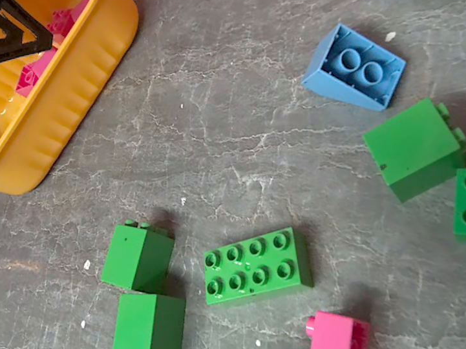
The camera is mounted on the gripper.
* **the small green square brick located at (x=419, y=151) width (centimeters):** 4.1
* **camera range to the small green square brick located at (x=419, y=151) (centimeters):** 22.0
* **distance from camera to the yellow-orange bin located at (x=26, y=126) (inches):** 15.2
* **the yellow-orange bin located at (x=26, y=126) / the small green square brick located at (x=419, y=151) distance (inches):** 12.6
